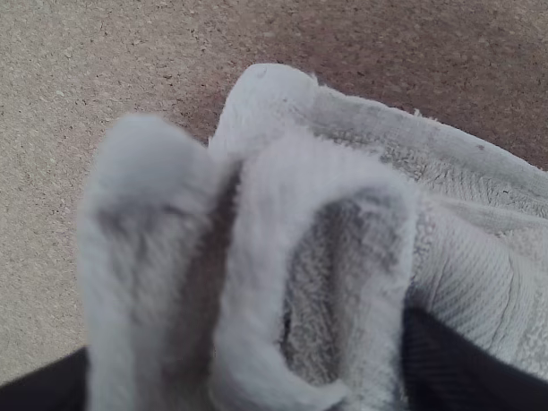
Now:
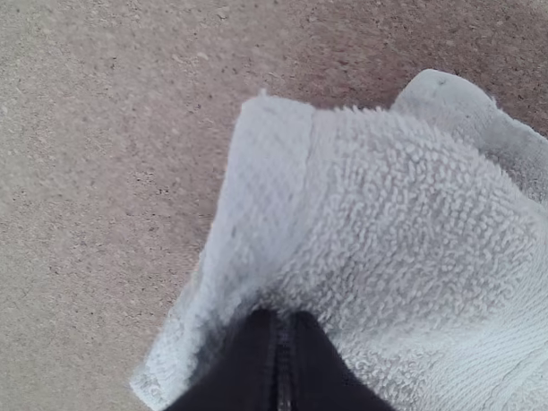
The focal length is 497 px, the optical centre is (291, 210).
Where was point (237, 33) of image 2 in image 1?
[81, 69]
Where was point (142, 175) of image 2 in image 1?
[38, 199]
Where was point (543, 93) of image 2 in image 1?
[391, 64]
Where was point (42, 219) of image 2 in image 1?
out of view
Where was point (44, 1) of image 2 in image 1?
out of view
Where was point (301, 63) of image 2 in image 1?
[133, 84]
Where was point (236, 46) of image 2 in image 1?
[82, 79]
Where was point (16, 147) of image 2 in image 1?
out of view
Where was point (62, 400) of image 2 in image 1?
hidden
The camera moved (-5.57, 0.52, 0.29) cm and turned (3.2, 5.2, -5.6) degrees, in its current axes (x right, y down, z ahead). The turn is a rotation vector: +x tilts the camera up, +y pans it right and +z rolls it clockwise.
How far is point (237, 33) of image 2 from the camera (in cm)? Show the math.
Same point in image 1: (81, 69)
Lens distortion: too large to triangulate
Depth by eye ≈ 12.3 cm
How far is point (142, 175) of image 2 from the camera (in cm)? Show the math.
Same point in image 1: (38, 199)
Lens distortion: too large to triangulate
Depth by eye ≈ 13.6 cm
